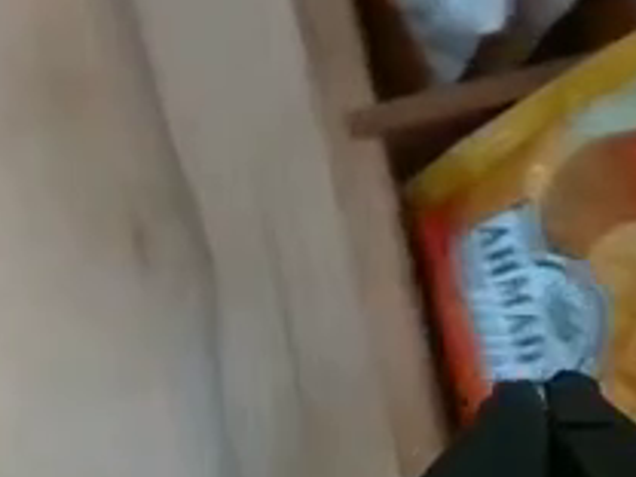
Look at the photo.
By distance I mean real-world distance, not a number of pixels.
Question: Give an estimate of the distance between point <551, 469> and point <117, 331>.
Answer: ~123 mm

Question: Give an estimate of the distance between point <13, 411> and point <463, 157>.
Answer: ~106 mm

Question: Give an estimate of the distance between point <160, 255> and point <600, 157>.
Answer: ~96 mm

Question: Is it more than 210 mm from the camera to point <463, 157>? Return a boolean.
Answer: false

Question: Check: point <600, 157> nearer than 50 mm to camera? Return a boolean.
Answer: false

